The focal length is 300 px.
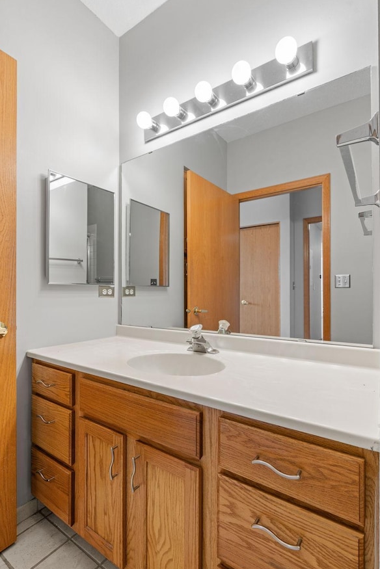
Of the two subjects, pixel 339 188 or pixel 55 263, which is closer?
pixel 339 188

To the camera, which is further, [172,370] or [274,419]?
[172,370]

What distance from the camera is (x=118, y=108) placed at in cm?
195

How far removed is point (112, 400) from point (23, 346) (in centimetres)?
64

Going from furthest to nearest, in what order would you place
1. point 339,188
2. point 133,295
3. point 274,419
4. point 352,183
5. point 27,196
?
1. point 133,295
2. point 27,196
3. point 339,188
4. point 352,183
5. point 274,419

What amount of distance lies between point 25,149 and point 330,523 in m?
1.78

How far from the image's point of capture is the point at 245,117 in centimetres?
143

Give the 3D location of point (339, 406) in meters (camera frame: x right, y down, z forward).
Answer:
(0.37, 0.30, 0.74)

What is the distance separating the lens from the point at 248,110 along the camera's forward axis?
142 centimetres

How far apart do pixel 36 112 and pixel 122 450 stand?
5.20 feet

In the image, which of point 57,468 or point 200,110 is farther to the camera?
point 200,110

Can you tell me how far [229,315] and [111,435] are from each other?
75 centimetres

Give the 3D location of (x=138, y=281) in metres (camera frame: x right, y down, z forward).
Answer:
(-0.31, -0.02, 1.84)

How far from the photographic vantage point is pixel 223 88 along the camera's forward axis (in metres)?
1.49

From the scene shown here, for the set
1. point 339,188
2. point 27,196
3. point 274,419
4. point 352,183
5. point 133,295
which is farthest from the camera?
point 133,295

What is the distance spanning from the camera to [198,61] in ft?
5.22

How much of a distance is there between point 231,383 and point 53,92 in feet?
5.52

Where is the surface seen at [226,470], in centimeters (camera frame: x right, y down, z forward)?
(10, 50, 80)

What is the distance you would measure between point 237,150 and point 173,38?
812mm

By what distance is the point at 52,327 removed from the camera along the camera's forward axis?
155cm

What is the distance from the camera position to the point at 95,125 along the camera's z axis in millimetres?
1807

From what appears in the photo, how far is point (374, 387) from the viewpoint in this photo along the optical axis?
0.88 m

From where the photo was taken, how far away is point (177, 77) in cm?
168
